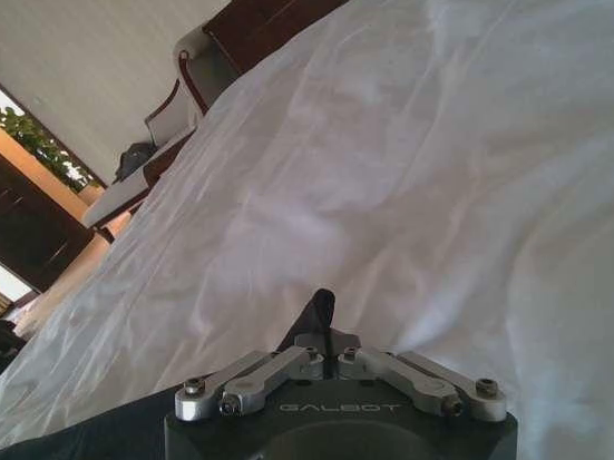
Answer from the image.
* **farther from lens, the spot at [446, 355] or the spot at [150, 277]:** The spot at [150, 277]
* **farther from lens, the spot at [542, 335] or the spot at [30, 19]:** The spot at [30, 19]
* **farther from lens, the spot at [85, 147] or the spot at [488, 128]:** The spot at [85, 147]
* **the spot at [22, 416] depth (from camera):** 19 inches
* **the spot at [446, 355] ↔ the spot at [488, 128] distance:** 8 inches
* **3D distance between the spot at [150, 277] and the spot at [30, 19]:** 158 inches
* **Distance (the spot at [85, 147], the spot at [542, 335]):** 184 inches
